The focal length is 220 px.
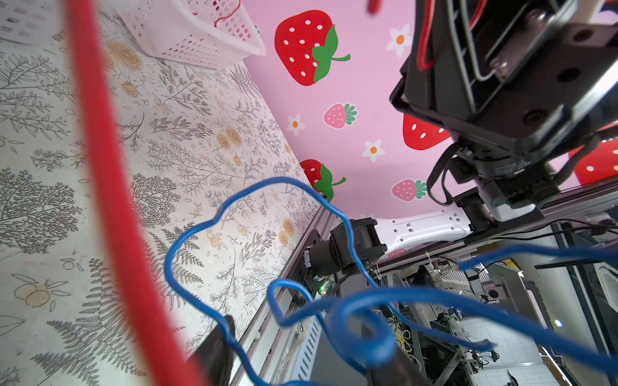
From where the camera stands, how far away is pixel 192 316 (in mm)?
227

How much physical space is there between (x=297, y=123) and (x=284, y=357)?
58.3 cm

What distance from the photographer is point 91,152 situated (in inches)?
7.98

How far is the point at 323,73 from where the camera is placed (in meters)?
0.62

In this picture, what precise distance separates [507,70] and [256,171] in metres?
0.38

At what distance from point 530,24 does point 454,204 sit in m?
0.40

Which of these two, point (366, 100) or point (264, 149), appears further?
point (366, 100)

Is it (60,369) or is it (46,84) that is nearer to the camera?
(60,369)

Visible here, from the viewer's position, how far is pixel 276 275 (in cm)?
36.4

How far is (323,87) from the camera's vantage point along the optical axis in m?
0.63

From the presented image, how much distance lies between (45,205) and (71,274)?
0.06 m

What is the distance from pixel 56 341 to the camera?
14.7 centimetres

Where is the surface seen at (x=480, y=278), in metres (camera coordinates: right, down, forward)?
(0.602, 0.235, 0.719)

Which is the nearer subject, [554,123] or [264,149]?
[554,123]

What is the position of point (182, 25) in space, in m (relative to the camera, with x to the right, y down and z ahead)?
(-0.147, -0.206, 0.269)

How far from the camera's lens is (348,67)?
1.938ft

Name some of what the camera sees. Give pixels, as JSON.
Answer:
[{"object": "blue cable", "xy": [278, 180]}]

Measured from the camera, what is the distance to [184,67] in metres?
0.38
